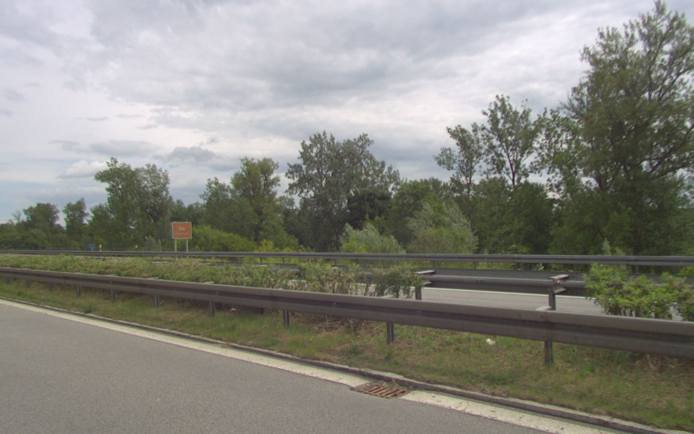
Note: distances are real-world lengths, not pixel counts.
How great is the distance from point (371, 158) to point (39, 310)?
61.4 m

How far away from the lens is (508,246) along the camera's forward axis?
179 feet

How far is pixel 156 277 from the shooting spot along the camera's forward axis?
35.3ft

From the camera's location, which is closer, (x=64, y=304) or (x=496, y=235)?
(x=64, y=304)

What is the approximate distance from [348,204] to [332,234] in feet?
28.9

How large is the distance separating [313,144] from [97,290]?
5556 centimetres

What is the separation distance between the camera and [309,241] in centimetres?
7215

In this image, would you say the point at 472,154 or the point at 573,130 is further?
the point at 472,154

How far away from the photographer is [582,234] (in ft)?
132

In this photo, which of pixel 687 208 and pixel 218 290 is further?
pixel 687 208

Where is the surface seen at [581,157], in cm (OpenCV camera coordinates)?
(1925, -477, 4286)

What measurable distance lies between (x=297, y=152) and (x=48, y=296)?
5559 centimetres

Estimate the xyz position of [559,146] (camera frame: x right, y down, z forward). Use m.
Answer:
(21.91, -6.98, 53.71)

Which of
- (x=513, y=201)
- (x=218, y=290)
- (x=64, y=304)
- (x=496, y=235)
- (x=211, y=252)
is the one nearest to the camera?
(x=218, y=290)

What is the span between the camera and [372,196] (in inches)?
2515

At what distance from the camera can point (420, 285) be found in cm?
767

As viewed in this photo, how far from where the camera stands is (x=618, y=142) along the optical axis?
39670 millimetres

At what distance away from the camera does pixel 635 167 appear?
41706 mm

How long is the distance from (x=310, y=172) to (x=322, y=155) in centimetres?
348

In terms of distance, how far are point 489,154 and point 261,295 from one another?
53964 mm

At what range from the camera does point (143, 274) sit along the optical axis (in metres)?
11.4

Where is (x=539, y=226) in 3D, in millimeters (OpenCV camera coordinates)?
(19461, 964, 52234)

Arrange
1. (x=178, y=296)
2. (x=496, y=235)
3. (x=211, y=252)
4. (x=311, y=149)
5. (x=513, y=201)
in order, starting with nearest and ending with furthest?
(x=178, y=296)
(x=211, y=252)
(x=496, y=235)
(x=513, y=201)
(x=311, y=149)
